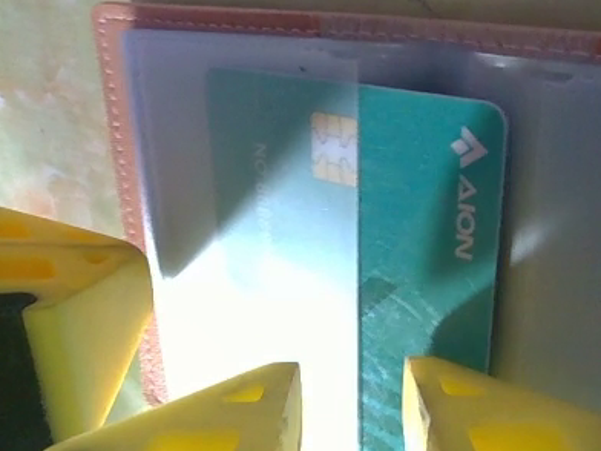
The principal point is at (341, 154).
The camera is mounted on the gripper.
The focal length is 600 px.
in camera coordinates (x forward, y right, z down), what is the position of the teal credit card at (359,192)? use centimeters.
8.9, 0.3, 0.6
